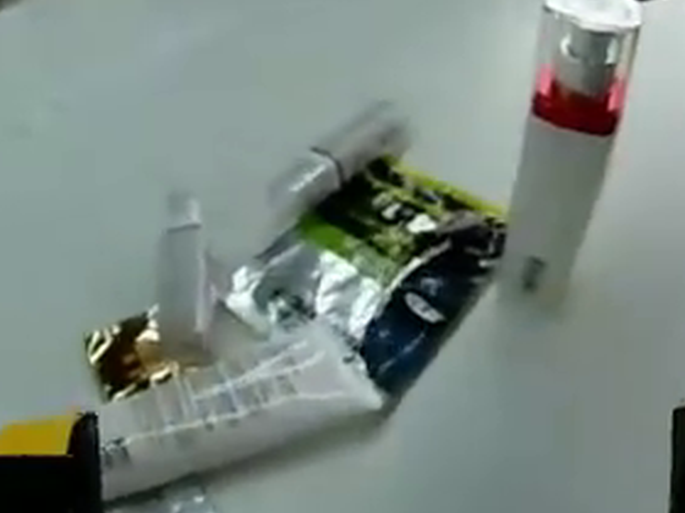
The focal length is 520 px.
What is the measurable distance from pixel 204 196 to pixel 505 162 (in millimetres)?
214

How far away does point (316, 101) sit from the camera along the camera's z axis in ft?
1.389

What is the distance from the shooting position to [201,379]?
232 millimetres

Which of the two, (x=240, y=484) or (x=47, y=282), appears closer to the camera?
(x=240, y=484)

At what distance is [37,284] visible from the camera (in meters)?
0.307

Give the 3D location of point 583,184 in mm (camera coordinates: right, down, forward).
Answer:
(99, -28, 197)

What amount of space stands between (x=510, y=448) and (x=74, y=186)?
0.356m

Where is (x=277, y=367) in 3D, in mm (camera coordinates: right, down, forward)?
(-30, 52, 237)

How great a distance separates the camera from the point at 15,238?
0.339 metres

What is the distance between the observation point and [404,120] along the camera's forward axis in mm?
362

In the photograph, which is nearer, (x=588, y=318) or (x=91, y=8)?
(x=588, y=318)

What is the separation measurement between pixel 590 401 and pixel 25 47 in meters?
0.788

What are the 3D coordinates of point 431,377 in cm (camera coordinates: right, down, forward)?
(4.3, 6.0, 25.0)

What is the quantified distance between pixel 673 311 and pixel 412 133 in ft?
0.747

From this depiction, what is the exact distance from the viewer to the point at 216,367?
9.34 inches

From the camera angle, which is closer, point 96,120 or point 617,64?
point 617,64

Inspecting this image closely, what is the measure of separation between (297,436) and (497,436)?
0.301 ft

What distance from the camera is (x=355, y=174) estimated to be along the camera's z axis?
13.67 inches

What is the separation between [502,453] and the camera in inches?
8.66

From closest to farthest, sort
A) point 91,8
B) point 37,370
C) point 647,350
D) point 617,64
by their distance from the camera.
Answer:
point 617,64 < point 647,350 < point 37,370 < point 91,8

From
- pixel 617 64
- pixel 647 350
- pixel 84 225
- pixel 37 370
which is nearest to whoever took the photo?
pixel 617 64

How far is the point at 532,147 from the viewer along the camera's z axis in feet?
0.662

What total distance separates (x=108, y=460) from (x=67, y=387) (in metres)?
0.076
